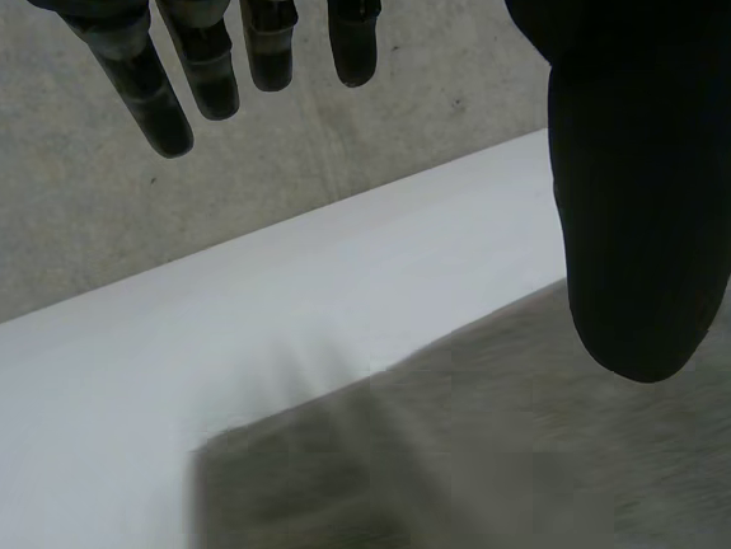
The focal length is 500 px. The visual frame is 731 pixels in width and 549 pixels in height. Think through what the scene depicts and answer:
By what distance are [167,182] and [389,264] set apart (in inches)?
12.96

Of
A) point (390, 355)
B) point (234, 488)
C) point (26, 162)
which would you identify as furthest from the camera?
point (26, 162)

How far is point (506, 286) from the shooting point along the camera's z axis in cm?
33.9

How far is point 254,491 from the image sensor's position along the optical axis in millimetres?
228

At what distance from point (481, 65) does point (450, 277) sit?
457mm

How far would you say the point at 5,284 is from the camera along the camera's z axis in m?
0.570

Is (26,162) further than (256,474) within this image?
Yes

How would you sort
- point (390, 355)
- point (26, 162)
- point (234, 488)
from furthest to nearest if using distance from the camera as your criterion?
point (26, 162) > point (390, 355) > point (234, 488)

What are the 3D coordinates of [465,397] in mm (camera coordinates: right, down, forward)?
(51, 62, 252)

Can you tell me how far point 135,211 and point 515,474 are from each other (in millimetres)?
541

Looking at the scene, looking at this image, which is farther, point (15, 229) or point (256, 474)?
point (15, 229)

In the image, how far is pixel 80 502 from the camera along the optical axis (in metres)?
0.250

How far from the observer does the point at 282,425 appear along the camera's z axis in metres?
0.267

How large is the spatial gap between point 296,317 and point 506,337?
0.164 meters

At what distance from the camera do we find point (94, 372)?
0.386 m

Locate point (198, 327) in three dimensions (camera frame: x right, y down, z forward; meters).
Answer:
(-0.138, 0.044, 0.414)

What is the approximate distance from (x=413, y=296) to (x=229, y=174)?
36.1cm

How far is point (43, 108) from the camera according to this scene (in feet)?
1.756

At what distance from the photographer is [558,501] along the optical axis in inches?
7.39

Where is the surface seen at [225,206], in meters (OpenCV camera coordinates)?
(-0.177, -0.086, 0.633)

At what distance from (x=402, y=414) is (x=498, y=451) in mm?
53

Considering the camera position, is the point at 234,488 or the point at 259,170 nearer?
the point at 234,488

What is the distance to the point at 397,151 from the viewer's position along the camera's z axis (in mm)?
695
